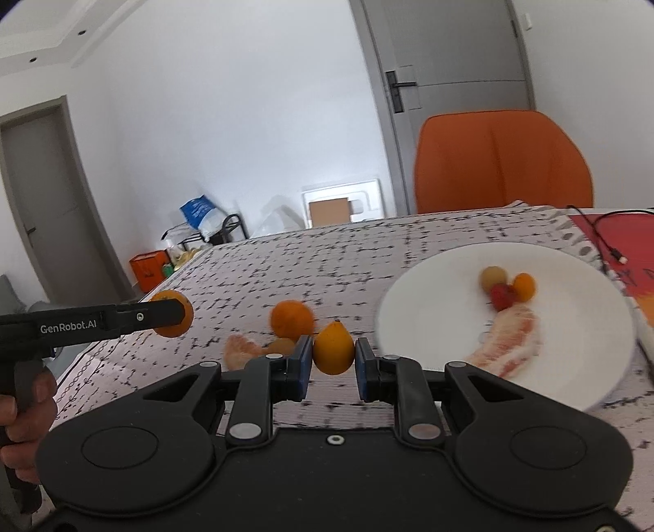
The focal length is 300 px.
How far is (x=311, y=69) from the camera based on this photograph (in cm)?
143.5

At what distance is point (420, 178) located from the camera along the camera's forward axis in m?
0.630

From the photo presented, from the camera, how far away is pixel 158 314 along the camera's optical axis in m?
0.171

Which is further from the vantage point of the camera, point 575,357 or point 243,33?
point 243,33

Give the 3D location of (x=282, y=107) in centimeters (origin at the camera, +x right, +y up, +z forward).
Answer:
(-31.2, 94.7, 158.4)

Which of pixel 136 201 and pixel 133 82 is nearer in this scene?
pixel 133 82

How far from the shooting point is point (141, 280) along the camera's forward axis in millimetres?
2334

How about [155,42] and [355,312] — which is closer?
[355,312]

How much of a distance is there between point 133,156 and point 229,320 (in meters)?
2.392

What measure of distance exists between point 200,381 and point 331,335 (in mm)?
67

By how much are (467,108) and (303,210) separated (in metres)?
1.126

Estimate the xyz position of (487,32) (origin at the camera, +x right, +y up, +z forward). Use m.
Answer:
(0.802, 1.258, 1.092)

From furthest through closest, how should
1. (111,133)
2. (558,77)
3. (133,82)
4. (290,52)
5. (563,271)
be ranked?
(111,133)
(133,82)
(290,52)
(558,77)
(563,271)

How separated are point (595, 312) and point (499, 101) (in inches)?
62.60

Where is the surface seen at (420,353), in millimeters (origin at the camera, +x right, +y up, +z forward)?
(63, -62, 217)

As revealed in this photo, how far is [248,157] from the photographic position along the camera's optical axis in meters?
1.784

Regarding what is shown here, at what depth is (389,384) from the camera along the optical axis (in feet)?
0.303

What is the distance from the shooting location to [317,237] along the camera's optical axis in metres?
0.509

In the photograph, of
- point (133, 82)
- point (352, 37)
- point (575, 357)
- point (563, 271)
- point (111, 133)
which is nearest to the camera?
point (575, 357)

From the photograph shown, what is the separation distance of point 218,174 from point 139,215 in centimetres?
96.1

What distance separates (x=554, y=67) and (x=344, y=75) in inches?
42.94

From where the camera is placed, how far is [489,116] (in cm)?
64.8

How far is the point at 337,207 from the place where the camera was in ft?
5.756
